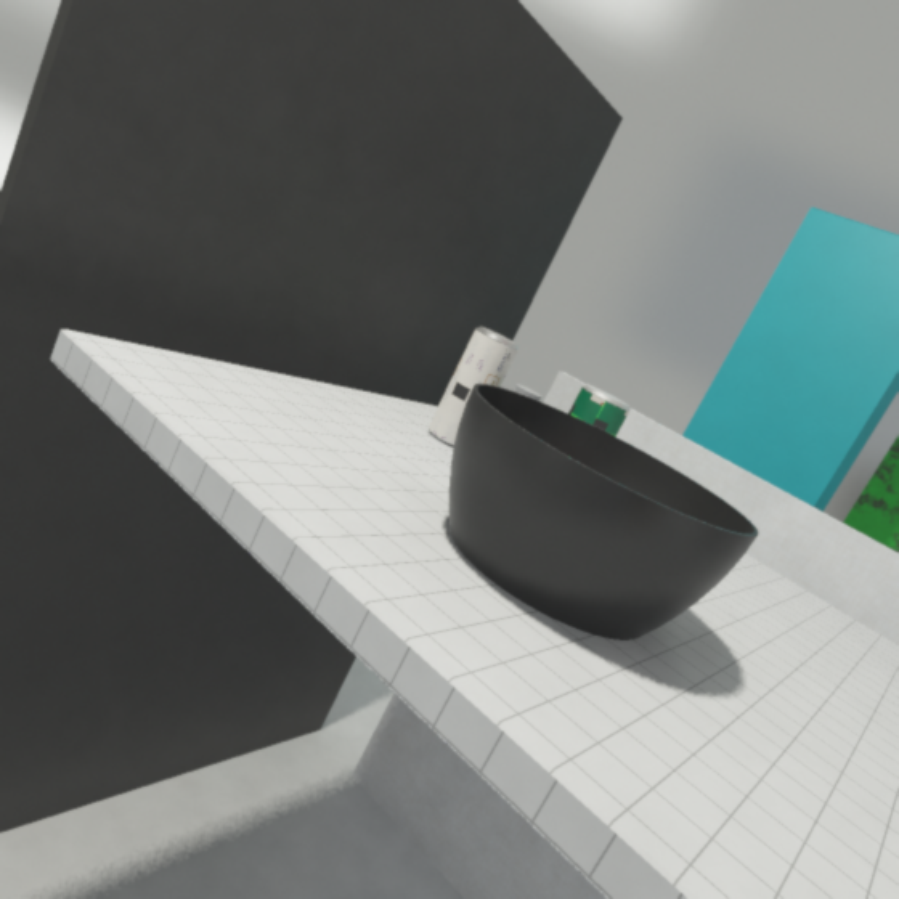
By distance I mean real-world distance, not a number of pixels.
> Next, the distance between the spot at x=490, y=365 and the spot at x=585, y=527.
approximately 387 millimetres
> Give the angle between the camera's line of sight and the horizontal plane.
approximately 13 deg
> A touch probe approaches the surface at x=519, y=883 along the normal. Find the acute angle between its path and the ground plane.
approximately 0 deg
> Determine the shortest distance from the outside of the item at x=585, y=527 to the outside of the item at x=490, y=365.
approximately 165 millimetres
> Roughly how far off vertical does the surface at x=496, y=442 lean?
approximately 6 deg
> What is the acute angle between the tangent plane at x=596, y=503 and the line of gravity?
approximately 6 deg
